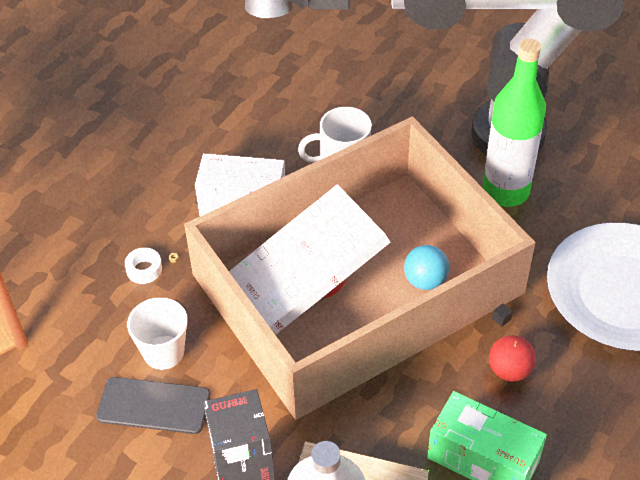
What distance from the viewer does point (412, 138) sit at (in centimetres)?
175.4

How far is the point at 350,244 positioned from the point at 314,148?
1.085 feet

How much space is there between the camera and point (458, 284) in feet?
5.060

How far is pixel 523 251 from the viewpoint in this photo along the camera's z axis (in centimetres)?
158.3

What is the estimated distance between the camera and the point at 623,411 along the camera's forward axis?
1548 millimetres

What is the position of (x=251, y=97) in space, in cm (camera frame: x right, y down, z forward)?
(-11.9, -24.7, 195.2)

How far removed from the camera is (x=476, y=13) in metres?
2.084

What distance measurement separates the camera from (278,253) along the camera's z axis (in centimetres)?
164.0

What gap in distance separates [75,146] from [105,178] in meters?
0.094

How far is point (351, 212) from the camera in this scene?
162.4 cm

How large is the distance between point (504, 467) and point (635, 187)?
602mm

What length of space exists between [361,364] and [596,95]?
0.715 meters

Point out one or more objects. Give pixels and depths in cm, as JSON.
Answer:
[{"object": "ball", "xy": [426, 267], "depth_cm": 163.3}, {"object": "bottle", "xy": [516, 131], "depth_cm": 165.5}]

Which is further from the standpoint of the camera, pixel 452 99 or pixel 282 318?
pixel 452 99

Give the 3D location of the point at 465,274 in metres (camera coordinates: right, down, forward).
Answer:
(0.200, 0.048, 1.551)

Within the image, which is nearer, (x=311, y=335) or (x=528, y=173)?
(x=311, y=335)

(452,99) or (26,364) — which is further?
(452,99)

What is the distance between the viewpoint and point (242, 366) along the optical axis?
160.4 cm
